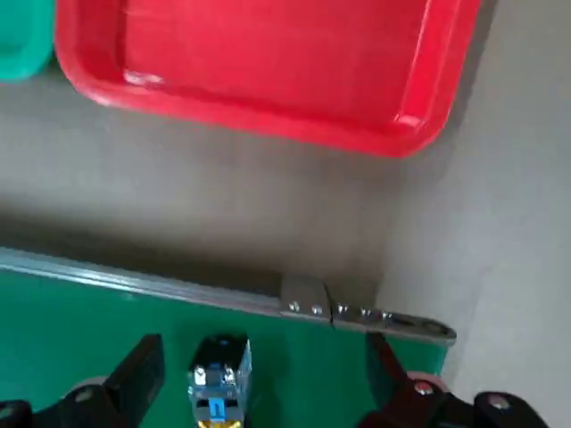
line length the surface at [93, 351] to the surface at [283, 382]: 129mm
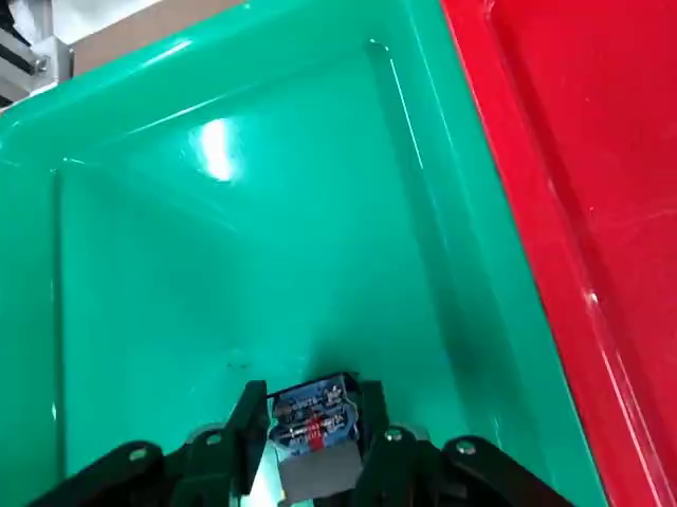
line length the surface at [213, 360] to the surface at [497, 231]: 142mm
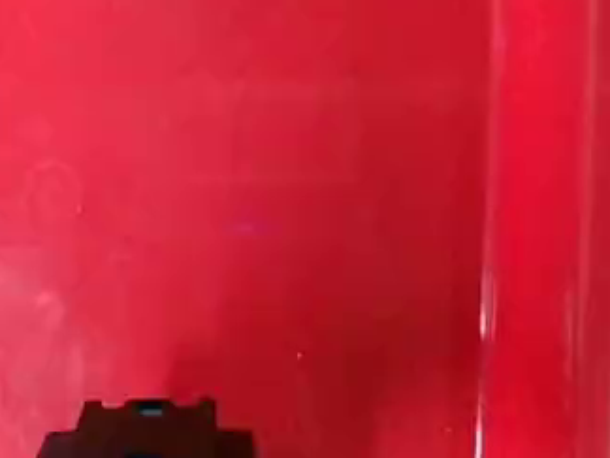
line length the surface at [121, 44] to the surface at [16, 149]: 38mm
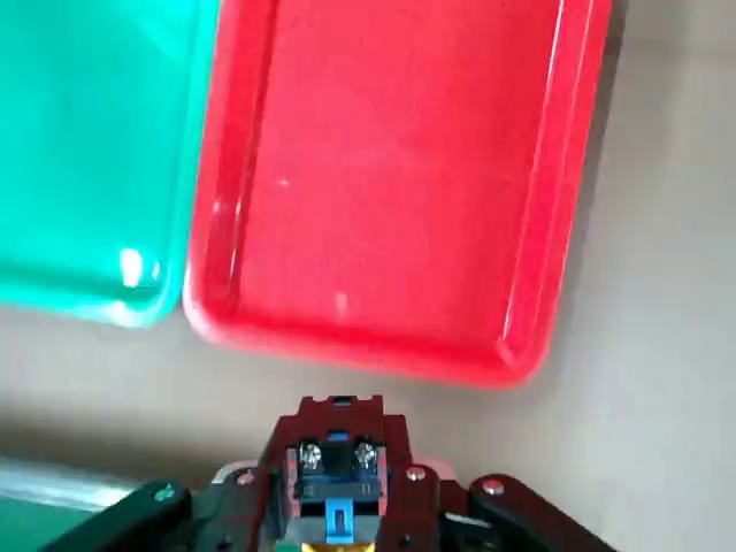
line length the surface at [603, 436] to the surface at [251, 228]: 313mm
